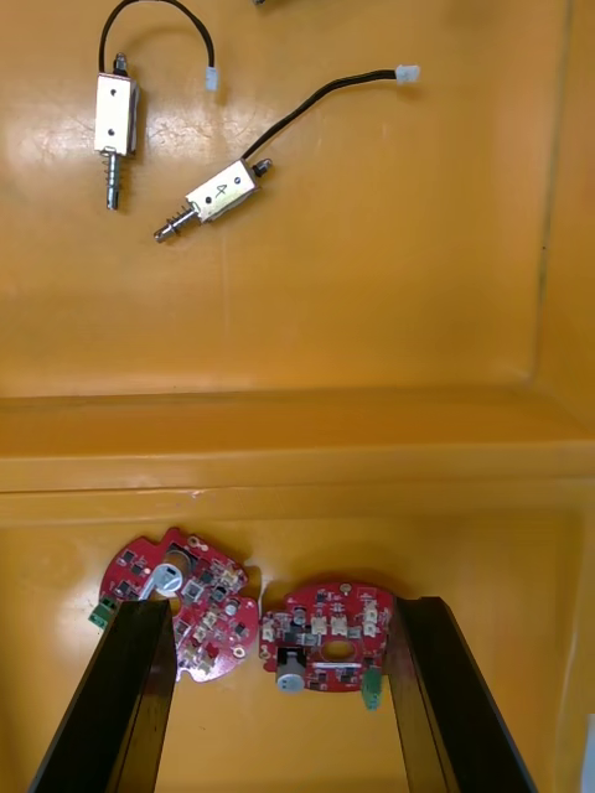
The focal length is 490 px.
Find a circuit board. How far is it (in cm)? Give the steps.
Pixel: (211, 626)
Opposite edges: (113, 558), (249, 647)
Apparent size = sqrt((249 - 113)^2 + (647 - 558)^2) = 163 px
Actual size ≈ 9.0 cm
Distance from the camera = focal length * actual size / apparent size = 490 * 9.0 / 163 = 27.1 cm
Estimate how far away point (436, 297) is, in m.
0.23
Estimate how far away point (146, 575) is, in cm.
26.6
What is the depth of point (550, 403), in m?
0.22
